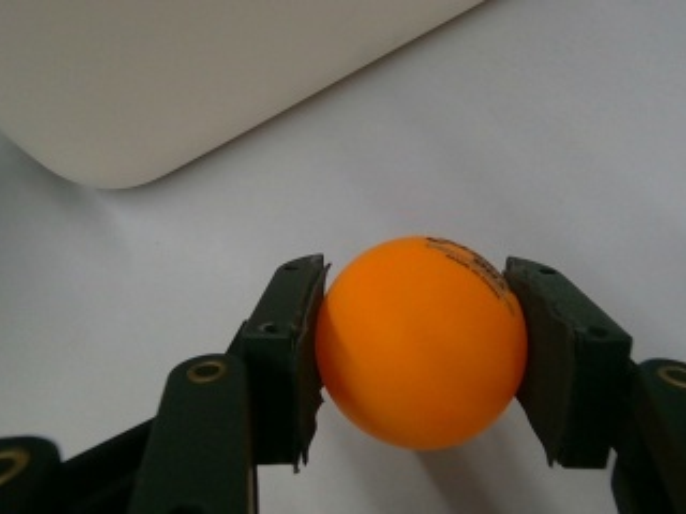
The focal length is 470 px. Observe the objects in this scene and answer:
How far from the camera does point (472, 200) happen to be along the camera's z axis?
15.7 cm

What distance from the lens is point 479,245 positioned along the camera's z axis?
0.149 m

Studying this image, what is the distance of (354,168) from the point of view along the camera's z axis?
0.172m

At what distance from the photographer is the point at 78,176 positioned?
164 millimetres

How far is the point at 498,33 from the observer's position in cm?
19.2

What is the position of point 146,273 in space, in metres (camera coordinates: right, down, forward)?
(-0.068, 0.006, 0.166)

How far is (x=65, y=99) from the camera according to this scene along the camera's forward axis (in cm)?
13.7

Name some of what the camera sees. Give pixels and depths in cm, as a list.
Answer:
- orange ball (419, 341): 6.5 cm

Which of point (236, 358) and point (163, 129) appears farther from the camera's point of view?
point (163, 129)

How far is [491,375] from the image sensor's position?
6.6 centimetres

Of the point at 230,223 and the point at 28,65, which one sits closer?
the point at 28,65

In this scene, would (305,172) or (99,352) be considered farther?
(305,172)

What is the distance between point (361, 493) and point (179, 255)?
0.325 feet

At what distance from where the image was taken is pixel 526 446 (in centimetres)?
12.0

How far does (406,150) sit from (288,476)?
0.378 feet

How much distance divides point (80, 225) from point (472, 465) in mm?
160

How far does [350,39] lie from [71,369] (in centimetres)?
14.6

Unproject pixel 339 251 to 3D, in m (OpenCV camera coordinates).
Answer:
(-0.001, -0.002, 0.157)
